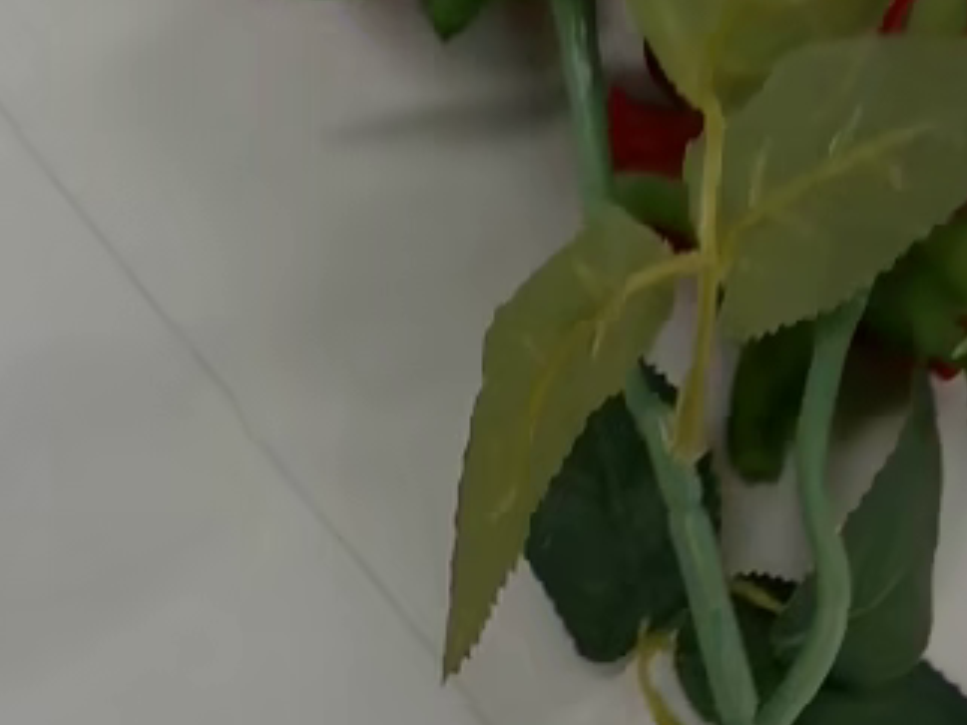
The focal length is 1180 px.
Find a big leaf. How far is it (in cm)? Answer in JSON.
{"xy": [833, 169], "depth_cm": 14.6}
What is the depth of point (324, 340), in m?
0.179
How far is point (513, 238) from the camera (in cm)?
19.6
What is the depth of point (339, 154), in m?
0.190
